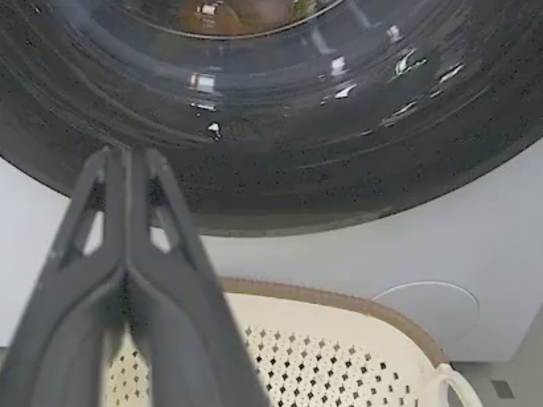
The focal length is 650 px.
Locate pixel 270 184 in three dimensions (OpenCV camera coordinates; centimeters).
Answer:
(-0.2, -1.3, 47.6)

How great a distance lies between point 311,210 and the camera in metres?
0.493

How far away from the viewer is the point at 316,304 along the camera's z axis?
588 mm

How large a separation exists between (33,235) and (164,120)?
0.576ft

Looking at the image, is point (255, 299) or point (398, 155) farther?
point (255, 299)

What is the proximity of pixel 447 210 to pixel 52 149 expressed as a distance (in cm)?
32.4

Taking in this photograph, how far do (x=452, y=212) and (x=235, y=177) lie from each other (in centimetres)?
19.9

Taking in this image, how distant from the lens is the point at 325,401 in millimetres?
640

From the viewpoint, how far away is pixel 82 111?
43.5cm

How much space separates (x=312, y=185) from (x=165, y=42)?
0.150 m

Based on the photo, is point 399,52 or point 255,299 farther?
point 255,299

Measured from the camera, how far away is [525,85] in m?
0.448

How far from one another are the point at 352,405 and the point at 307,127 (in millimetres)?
290

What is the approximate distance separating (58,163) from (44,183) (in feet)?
0.084

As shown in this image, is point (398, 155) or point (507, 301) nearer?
point (398, 155)

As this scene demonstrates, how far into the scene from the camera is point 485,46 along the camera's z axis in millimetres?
437

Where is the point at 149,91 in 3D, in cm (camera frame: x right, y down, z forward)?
(-8.8, -8.1, 46.2)

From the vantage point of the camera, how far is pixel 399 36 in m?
0.470

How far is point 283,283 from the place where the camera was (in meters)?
0.605

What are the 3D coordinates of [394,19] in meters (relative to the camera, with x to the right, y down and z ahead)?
(0.086, -0.131, 0.474)

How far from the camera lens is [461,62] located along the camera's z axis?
0.443 meters
